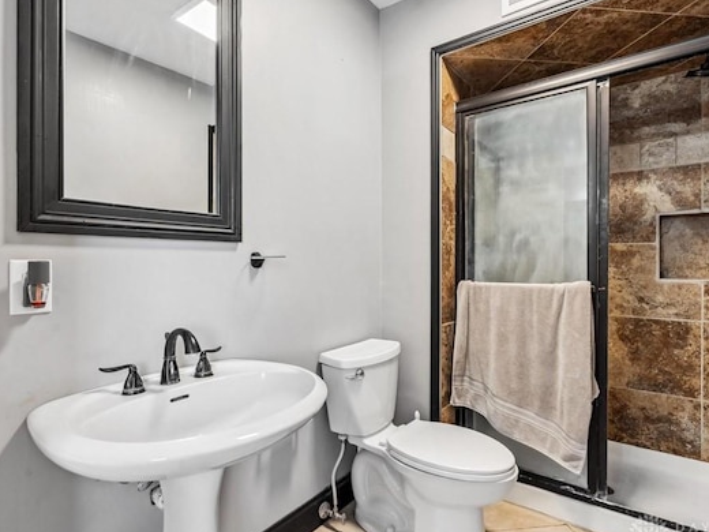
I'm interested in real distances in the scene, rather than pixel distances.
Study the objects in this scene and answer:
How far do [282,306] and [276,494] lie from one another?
0.69m

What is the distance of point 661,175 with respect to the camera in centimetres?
235

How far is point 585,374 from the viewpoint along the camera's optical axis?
173cm

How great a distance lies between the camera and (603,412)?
5.89 feet

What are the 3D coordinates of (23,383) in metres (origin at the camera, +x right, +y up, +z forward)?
(-0.75, -0.27, 0.96)

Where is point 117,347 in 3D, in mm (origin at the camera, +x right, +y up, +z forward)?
(-630, -215, 1130)

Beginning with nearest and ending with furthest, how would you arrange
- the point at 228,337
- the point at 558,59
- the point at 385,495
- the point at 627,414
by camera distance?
the point at 228,337 < the point at 385,495 < the point at 558,59 < the point at 627,414

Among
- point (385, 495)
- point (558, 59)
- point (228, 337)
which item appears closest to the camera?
point (228, 337)

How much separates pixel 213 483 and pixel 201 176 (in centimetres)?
88

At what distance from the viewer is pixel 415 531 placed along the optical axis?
5.14ft

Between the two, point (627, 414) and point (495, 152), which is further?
point (627, 414)

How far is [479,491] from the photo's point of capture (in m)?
1.40

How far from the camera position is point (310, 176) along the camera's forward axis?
1758mm

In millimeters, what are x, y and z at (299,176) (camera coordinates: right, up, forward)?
(-222, 357, 1706)

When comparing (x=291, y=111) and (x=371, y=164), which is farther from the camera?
(x=371, y=164)

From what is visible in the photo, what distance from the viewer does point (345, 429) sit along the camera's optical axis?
1747 millimetres

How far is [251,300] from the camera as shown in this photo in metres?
1.51

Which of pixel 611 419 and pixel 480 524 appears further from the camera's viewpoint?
pixel 611 419

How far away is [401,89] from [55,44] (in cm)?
150

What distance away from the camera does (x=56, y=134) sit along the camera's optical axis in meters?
1.01

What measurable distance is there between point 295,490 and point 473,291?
1149 millimetres

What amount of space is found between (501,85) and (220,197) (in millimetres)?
1726

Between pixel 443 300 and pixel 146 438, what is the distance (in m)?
1.36
